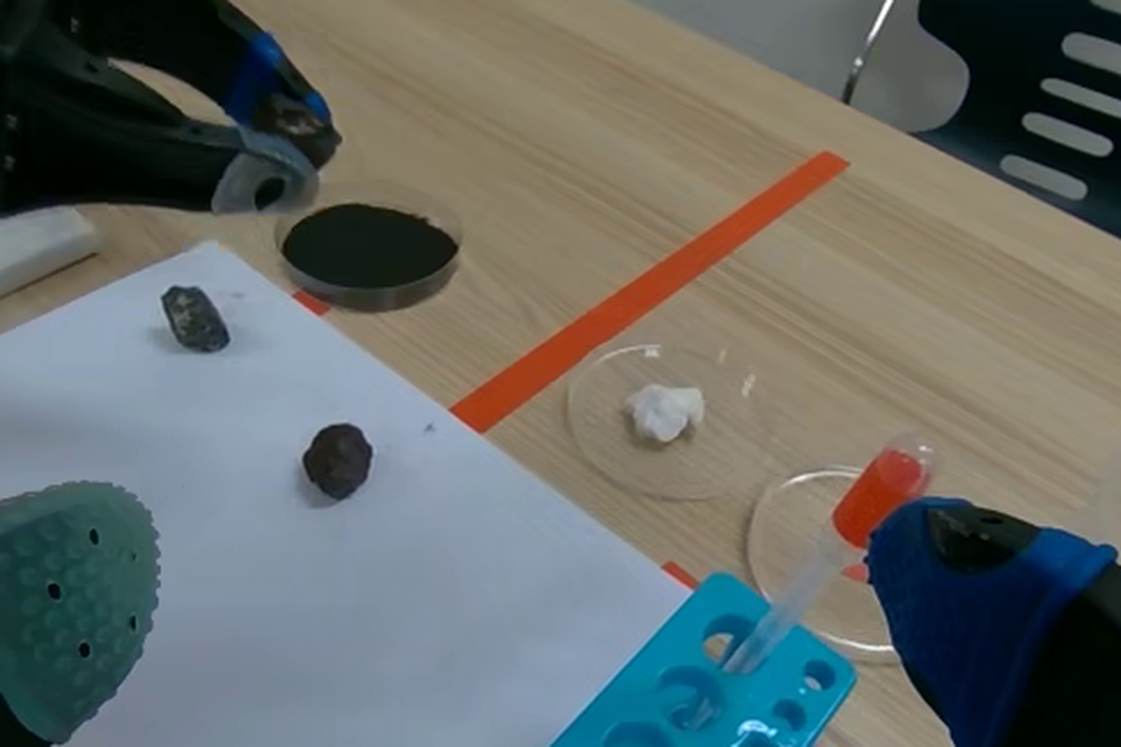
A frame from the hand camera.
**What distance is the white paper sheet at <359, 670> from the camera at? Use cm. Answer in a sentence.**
From the viewpoint of this photo, the white paper sheet at <359, 670> is 31.0 cm away.

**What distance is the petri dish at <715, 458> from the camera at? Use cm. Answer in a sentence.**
From the viewpoint of this photo, the petri dish at <715, 458> is 38.9 cm away.

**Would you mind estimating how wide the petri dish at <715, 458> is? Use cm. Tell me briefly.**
The petri dish at <715, 458> is approximately 9.0 cm in width.

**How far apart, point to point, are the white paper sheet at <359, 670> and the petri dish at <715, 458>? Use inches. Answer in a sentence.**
The distance separating the white paper sheet at <359, 670> and the petri dish at <715, 458> is roughly 6.8 in.

